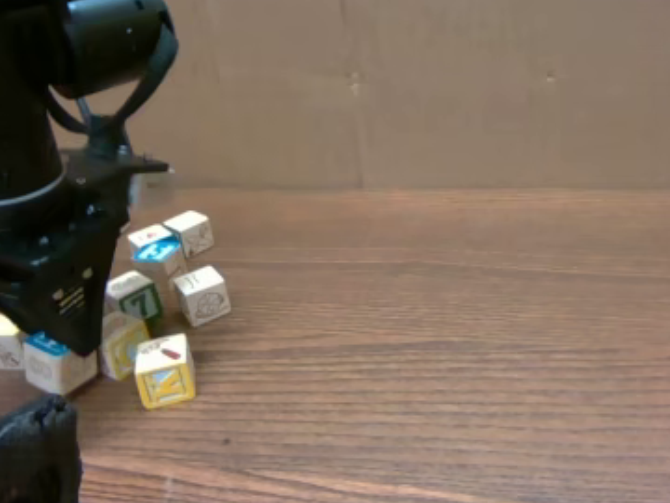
side offset the yellow-faced cube located at (164, 369) (centimeters; use signs: + is right): -13.9
jaw tip to the blue-faced cube located at (60, 369) distance (centimeters): 35.2
gripper advance to level with the yellow-faced cube located at (164, 369) (centimeters): 21.7
